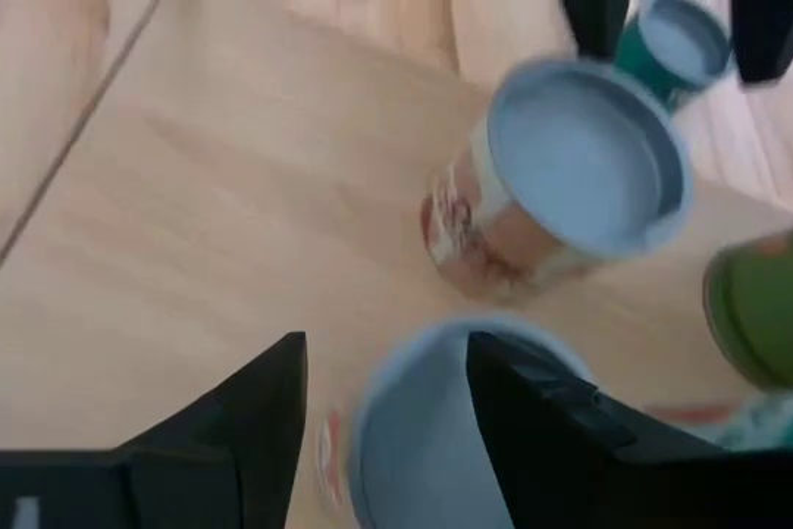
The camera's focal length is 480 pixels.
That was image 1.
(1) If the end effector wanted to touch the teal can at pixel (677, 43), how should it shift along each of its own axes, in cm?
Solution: Right: 17.8 cm, up: 8.1 cm, forward: 20.3 cm.
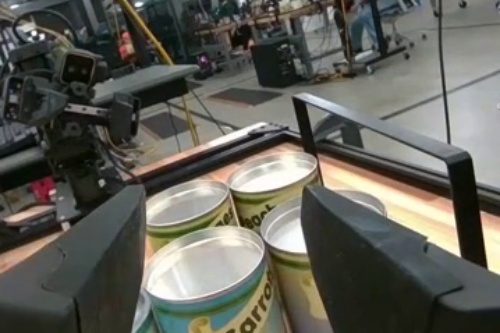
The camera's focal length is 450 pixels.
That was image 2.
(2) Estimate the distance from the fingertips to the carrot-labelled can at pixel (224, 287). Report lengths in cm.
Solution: 11.8 cm.
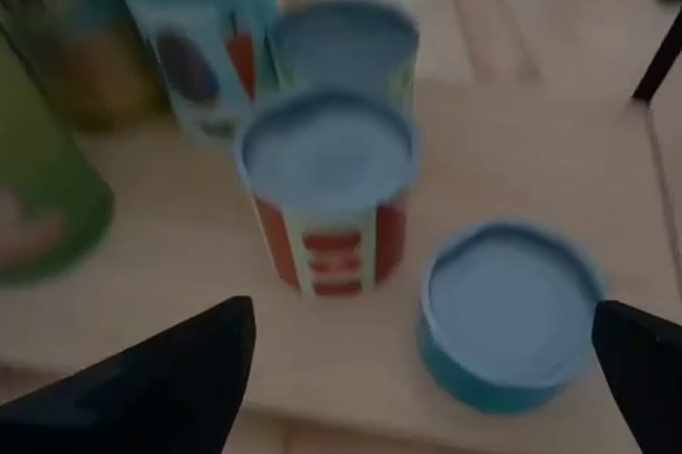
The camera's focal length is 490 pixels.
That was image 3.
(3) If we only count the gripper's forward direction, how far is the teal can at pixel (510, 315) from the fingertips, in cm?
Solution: 6.3 cm.
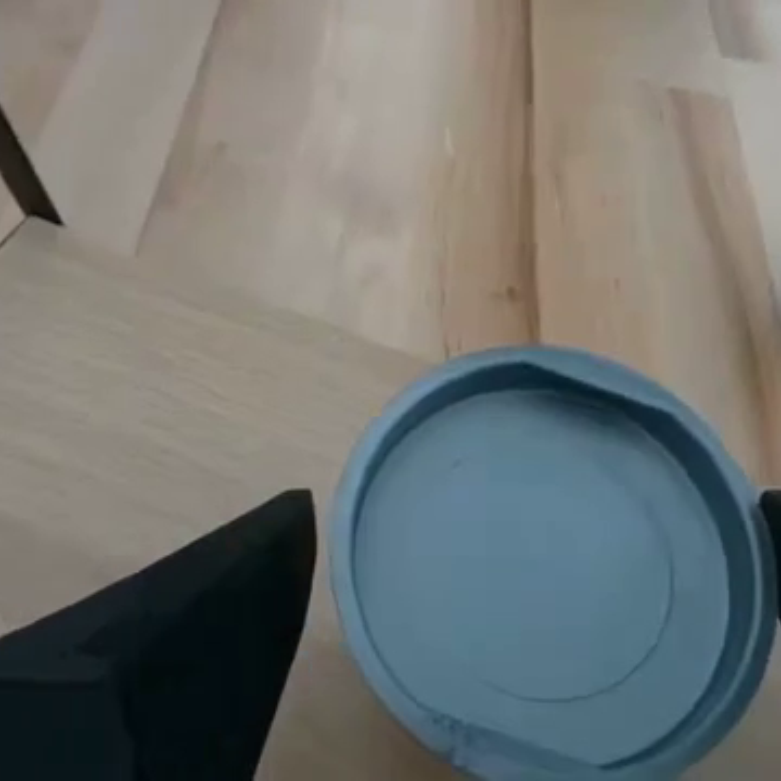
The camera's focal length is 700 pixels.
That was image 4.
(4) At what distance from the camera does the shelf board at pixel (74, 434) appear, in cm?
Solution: 15.7 cm.
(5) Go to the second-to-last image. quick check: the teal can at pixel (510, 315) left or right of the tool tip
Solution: Right.
